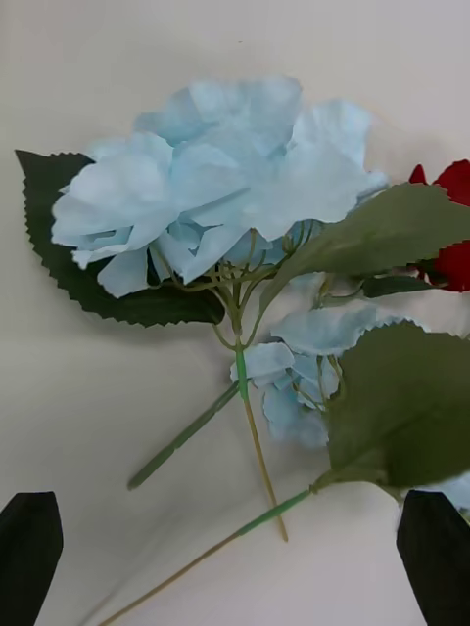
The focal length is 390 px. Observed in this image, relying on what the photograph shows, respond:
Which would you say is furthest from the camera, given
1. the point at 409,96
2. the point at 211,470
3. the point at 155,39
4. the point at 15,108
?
the point at 409,96

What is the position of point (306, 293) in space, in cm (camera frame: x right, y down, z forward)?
(5.2, -1.4, 26.8)

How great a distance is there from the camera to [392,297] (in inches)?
12.39

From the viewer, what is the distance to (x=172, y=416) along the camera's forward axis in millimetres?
231

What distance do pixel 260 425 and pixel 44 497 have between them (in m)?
0.183

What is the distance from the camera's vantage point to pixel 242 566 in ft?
0.897

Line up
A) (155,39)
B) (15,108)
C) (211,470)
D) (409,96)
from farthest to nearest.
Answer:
(409,96), (211,470), (155,39), (15,108)

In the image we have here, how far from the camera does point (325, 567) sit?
12.54 inches

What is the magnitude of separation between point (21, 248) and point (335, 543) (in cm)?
32.4

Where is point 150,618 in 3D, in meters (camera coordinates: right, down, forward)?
(-0.053, 0.195, 0.241)

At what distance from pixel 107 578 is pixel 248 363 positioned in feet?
0.497

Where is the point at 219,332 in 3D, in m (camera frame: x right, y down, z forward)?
(-0.008, 0.012, 0.238)

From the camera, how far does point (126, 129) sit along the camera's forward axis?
19.6cm

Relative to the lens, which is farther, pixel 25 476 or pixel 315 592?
pixel 315 592

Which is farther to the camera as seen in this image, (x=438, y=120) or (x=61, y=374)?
(x=438, y=120)

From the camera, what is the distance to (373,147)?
28.3 centimetres

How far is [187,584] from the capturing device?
0.826 ft

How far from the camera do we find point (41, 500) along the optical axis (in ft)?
0.314

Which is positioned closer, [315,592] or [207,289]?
[207,289]

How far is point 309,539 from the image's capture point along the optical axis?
30.4cm

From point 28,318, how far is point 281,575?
266mm

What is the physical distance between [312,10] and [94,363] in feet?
0.842

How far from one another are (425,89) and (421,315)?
0.608 ft
